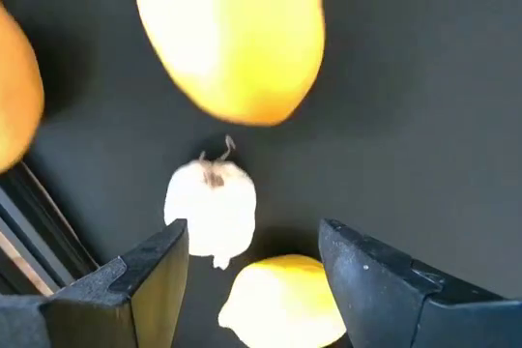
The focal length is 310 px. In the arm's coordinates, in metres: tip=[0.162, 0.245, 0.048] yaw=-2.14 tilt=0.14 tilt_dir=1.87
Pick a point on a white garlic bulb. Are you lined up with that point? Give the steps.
White garlic bulb: at (210, 205)
Going straight down, the gripper lands at: (256, 184)
Offset right in the picture ~ -0.019 m
Offset up in the picture ~ -0.004 m
Picture right, in the arm's axes = (cos(yaw), sin(yaw)) = (cos(-2.14), sin(-2.14)) = (-0.539, -0.842)
Picture up, in the arm's axes = (-sin(yaw), cos(yaw)) = (0.842, -0.539)
Move = offset right * picture right + offset up * picture up = -0.019 * (-0.539, -0.842) + (-0.004) * (0.842, -0.539) = (0.007, 0.018) m
Goal = tip + move = (0.162, 0.245) + (0.007, 0.018) = (0.169, 0.263) m
Distance to move = sqrt(0.007**2 + 0.018**2) = 0.019 m
Lined up (within 0.02 m)? 0.019 < 0.02, so yes
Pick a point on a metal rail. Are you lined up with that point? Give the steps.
Metal rail: at (3, 222)
Going straight down, the gripper lands at: (256, 184)
Offset right in the picture ~ -0.128 m
Offset up in the picture ~ -0.025 m
Picture right, in the arm's axes = (cos(yaw), sin(yaw)) = (cos(-2.14), sin(-2.14)) = (-0.539, -0.842)
Picture up, in the arm's axes = (-sin(yaw), cos(yaw)) = (0.842, -0.539)
Move = offset right * picture right + offset up * picture up = -0.128 * (-0.539, -0.842) + (-0.025) * (0.842, -0.539) = (0.048, 0.121) m
Goal = tip + move = (0.162, 0.245) + (0.048, 0.121) = (0.210, 0.366) m
Distance to move = sqrt(0.048**2 + 0.121**2) = 0.130 m
Lined up (within 0.02 m)? 0.130 >= 0.02, so no
